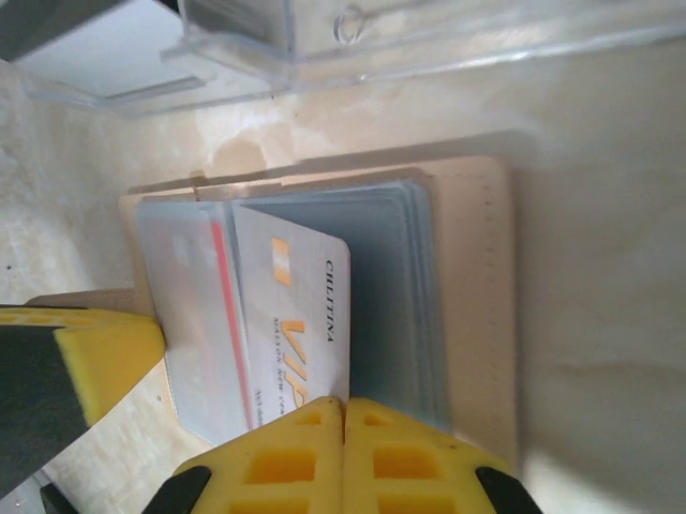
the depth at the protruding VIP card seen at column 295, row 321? 10.9 centimeters.
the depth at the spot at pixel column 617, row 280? 7.3 centimeters.
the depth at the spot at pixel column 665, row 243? 6.7 centimeters.
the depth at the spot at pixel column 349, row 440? 7.1 centimeters.
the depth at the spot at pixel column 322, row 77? 10.2 centimeters.
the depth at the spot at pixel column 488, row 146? 8.1 centimeters.
